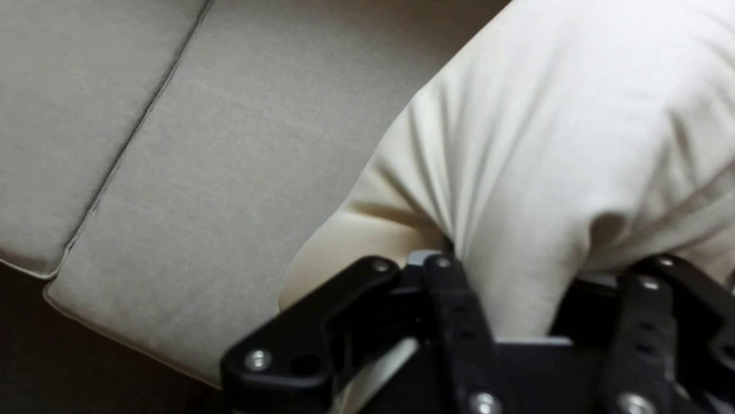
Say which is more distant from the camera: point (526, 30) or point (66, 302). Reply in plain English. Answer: Point (66, 302) is the farther one.
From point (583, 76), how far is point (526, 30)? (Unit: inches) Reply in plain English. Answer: About 1.0 inches, straight-line.
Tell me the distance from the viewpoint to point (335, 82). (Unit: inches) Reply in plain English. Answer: I'd say 22.0 inches.
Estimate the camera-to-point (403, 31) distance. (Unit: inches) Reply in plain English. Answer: Estimated at 22.4 inches.
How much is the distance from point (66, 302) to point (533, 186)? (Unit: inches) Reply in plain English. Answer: 24.3 inches
